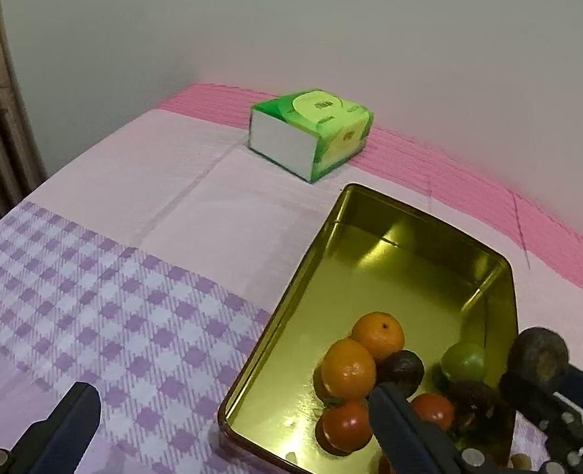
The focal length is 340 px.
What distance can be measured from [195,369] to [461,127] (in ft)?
1.637

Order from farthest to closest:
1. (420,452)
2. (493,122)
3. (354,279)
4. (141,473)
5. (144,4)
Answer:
1. (144,4)
2. (493,122)
3. (354,279)
4. (141,473)
5. (420,452)

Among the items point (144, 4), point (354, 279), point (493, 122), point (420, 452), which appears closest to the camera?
point (420, 452)

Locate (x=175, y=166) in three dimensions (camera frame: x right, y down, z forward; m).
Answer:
(-0.127, -0.082, 0.363)

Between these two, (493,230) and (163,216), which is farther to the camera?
(493,230)

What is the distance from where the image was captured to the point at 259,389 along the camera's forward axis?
0.201 metres

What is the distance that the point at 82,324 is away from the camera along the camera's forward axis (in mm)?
208

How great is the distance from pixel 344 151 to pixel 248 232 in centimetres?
17.4

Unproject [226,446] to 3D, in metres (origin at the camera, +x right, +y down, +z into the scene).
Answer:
(-0.036, 0.124, 0.172)

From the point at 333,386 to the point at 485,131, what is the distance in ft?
1.515

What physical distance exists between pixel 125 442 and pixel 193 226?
0.191m

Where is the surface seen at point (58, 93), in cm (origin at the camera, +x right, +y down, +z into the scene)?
(-58.9, -41.7, 69.5)

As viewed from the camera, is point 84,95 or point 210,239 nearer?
point 210,239

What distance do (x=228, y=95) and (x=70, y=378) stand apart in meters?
0.486

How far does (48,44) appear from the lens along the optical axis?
59.6 centimetres

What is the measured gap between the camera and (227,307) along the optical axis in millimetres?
241

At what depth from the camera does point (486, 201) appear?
43.5 cm

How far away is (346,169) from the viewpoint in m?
0.415

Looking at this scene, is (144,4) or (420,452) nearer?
(420,452)

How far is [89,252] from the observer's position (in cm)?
25.7

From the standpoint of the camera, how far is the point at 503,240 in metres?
0.381

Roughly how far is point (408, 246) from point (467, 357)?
13.1cm

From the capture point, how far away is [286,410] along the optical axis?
0.195 metres
